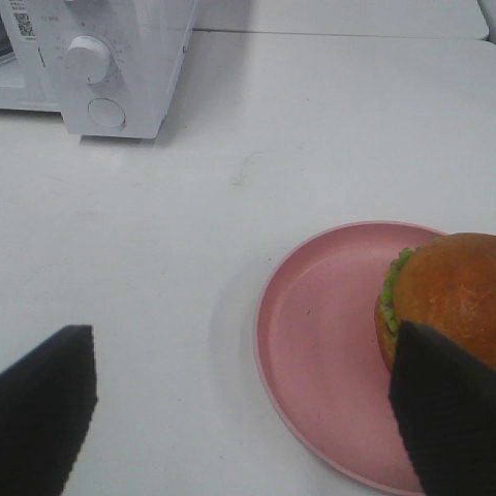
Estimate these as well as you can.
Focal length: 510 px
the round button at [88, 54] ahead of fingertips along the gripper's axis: 0.362 metres.
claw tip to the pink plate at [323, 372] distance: 0.264 metres.
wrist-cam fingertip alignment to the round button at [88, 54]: Left: 0.123 metres / up: 0.053 metres.
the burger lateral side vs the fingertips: Right.
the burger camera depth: 0.290 metres.
